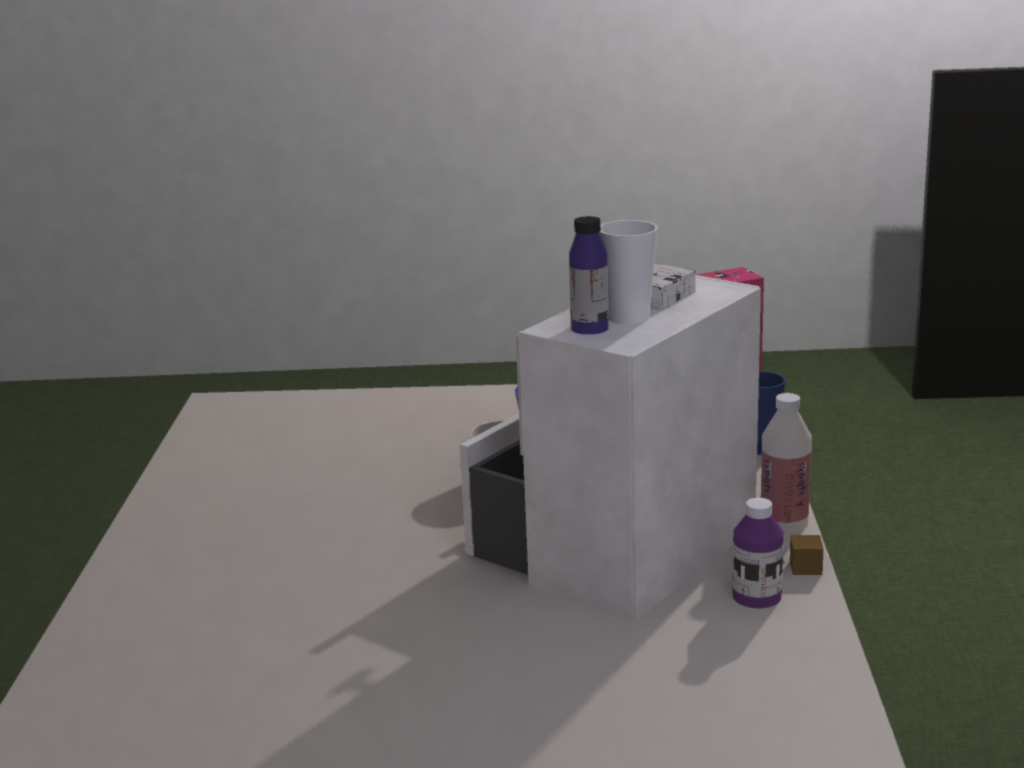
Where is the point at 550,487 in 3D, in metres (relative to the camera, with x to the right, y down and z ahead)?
(0.046, 0.123, 1.750)

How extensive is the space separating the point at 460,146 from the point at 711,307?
9.642 feet

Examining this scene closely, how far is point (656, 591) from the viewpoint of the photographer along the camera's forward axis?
1.763 metres

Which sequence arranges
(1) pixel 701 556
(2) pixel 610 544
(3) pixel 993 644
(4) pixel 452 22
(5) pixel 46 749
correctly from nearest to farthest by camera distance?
(5) pixel 46 749, (2) pixel 610 544, (1) pixel 701 556, (3) pixel 993 644, (4) pixel 452 22

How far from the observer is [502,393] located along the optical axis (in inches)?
95.36

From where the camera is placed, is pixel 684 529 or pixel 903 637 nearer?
pixel 684 529

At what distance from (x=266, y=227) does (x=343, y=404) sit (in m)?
2.400

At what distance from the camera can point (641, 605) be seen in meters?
1.740

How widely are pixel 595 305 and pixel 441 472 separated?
554 mm

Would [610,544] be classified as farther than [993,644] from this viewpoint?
No

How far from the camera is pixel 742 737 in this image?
151.3 centimetres

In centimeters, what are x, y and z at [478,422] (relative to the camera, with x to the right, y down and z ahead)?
(-5.3, 6.0, 231.2)

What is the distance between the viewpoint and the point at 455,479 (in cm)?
212.0

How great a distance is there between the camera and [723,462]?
183.5 cm

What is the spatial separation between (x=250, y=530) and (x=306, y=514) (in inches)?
3.25

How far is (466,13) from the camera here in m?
4.449

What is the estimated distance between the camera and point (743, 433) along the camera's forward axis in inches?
73.33
